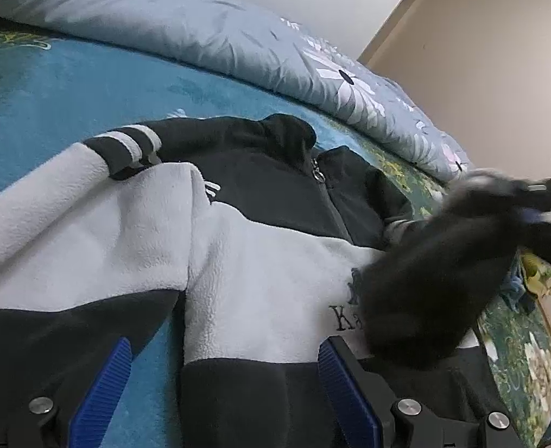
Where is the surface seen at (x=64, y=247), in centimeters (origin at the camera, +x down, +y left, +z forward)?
(1.2, 12.3, 16.8)

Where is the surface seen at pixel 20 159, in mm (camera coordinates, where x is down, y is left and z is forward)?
(-54, 191, 198)

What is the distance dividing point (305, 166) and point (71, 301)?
11.87 inches

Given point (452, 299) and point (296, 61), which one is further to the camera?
point (296, 61)

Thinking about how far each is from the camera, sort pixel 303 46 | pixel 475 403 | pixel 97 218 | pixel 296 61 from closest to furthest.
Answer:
pixel 97 218 → pixel 475 403 → pixel 296 61 → pixel 303 46

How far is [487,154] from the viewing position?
2.10 metres

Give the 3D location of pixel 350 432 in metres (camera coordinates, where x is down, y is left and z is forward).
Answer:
(0.057, -0.023, 0.079)

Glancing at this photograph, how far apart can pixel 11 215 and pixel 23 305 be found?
0.05 meters

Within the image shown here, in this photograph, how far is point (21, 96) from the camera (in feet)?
0.79

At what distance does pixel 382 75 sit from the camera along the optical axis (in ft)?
10.16

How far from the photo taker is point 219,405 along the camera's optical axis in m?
0.15

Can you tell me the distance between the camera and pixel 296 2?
1.51 metres

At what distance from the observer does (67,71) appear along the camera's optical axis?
0.30 meters

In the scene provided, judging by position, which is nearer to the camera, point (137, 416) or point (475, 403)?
point (137, 416)

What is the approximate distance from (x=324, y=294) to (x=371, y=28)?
1.98 m

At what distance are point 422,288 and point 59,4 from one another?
21.32 inches

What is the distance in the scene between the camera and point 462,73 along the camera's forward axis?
7.643ft

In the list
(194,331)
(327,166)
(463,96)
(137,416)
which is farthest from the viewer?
(463,96)

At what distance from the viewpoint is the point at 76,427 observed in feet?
0.18

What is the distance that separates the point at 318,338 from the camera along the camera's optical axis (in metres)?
0.23

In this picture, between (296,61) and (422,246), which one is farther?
(296,61)

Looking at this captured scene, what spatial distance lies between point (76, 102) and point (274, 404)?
1.055ft

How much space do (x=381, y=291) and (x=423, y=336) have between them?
0.05 metres
